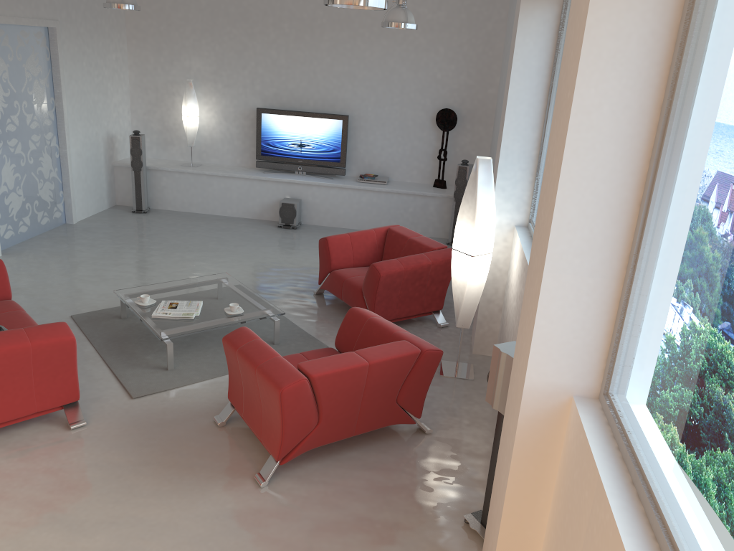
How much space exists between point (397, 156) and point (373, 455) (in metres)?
6.10

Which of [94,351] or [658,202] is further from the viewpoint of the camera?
[94,351]

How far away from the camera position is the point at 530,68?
483cm

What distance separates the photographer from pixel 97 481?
372 cm

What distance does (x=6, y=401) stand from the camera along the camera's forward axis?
155 inches

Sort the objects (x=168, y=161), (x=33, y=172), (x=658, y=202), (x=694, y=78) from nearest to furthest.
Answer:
(x=694, y=78)
(x=658, y=202)
(x=33, y=172)
(x=168, y=161)

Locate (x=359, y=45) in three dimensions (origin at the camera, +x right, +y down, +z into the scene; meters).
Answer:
(-0.11, -3.26, 9.03)

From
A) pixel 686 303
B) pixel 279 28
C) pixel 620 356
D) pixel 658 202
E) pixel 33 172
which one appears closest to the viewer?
pixel 686 303

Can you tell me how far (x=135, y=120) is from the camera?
982 cm

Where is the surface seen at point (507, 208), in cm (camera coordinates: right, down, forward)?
(115, -55, 520)

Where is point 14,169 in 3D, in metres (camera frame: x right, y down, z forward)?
(-4.12, -1.24, 7.43)

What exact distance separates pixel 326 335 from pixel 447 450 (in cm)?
191

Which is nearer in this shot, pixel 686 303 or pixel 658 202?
pixel 686 303

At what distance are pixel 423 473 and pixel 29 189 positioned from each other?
6254 mm

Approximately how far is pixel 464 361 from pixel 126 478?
289cm

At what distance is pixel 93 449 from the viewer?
13.1 ft

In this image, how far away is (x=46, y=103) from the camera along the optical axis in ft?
25.8

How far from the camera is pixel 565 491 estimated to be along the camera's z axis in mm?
2549

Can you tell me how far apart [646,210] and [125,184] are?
868 centimetres

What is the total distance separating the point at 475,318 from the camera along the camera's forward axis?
5.74 meters

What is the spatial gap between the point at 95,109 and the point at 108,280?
10.9ft

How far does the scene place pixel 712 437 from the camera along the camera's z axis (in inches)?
63.7

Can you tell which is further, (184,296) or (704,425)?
(184,296)
